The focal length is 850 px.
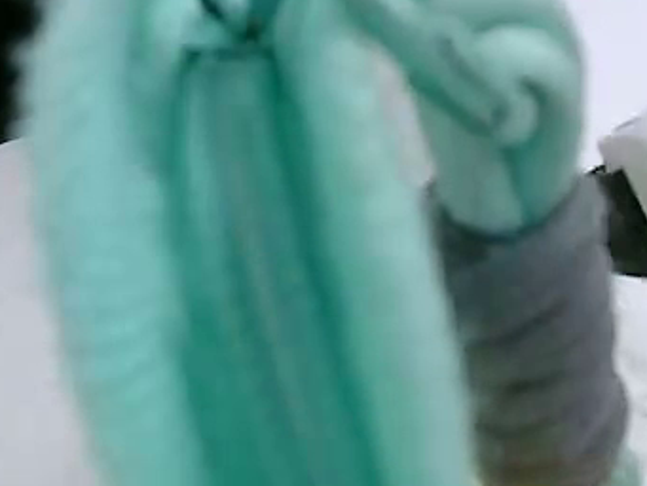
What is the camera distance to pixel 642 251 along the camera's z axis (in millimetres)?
162

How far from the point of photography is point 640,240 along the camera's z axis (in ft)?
0.530

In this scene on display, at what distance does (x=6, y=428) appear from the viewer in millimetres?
329

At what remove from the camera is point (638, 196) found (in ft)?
0.514

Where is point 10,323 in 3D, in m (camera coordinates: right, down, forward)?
(-0.132, 0.034, 0.375)

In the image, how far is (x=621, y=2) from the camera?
580mm

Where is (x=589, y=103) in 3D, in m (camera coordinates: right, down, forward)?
(0.151, -0.079, 0.481)

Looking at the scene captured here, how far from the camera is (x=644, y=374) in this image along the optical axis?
1.049ft

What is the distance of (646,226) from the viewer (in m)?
0.159

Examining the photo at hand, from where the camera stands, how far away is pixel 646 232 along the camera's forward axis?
6.26 inches

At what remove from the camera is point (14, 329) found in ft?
1.218
